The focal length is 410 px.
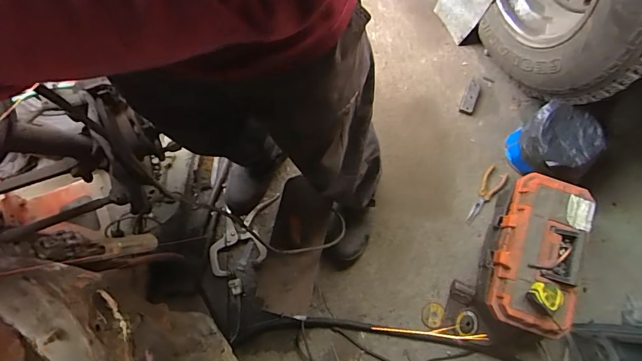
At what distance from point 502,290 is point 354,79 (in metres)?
0.720

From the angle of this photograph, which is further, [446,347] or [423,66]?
[423,66]

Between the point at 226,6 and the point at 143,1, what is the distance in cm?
3.4

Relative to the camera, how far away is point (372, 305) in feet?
3.954

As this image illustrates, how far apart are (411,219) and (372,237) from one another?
135 millimetres

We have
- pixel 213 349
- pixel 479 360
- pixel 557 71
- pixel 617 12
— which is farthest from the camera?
pixel 479 360

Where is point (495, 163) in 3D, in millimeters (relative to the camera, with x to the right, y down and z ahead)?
(540, -52, 1266)

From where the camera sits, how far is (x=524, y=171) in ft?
3.963

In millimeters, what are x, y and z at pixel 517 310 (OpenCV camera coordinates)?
(474, 314, 991)

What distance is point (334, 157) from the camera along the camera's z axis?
2.311 ft

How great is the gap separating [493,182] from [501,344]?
1.552 feet

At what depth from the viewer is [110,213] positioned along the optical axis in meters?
1.197

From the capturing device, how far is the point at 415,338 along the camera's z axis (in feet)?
3.897

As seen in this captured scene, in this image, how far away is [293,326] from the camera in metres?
1.178

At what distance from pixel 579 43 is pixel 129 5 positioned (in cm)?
101.3

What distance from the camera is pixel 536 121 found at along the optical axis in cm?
111.2

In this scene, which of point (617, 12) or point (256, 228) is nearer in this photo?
point (617, 12)

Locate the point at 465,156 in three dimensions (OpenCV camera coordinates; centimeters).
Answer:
(45.1, -7.6, 128.1)

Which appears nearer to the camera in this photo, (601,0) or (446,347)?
(601,0)

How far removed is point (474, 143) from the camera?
4.193 ft

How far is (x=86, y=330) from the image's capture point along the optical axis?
328mm

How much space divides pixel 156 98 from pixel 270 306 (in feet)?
1.674

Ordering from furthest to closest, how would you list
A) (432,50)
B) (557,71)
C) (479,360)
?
(432,50)
(479,360)
(557,71)
